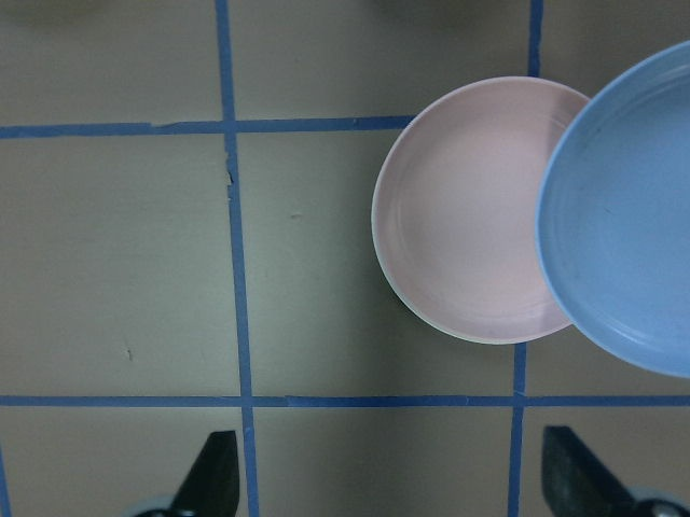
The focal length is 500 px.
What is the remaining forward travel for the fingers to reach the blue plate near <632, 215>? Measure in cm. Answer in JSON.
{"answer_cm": 21}
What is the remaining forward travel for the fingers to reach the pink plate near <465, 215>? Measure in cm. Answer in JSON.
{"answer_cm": 26}
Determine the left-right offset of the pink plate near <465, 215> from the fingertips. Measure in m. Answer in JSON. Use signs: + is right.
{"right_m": 0.08}
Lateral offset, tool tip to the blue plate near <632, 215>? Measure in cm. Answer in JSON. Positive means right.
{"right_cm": 19}
